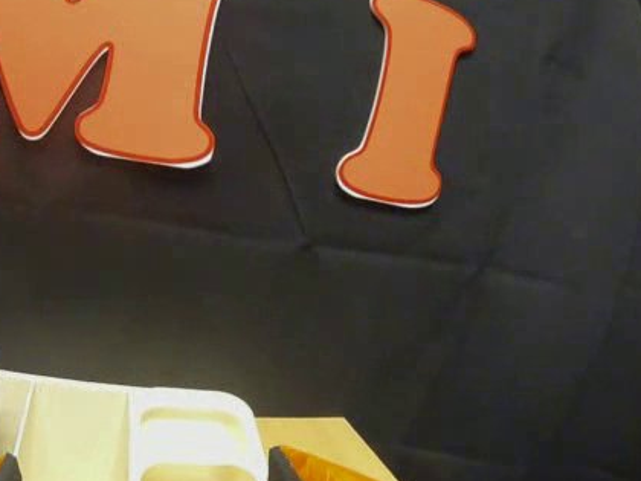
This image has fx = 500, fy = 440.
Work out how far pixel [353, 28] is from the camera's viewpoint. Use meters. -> 0.547
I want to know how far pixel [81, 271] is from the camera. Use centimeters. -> 51.5
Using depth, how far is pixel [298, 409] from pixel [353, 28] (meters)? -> 0.582
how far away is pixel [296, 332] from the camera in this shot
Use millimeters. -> 641
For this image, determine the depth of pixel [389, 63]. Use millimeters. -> 574
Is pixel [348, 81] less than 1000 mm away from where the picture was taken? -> yep
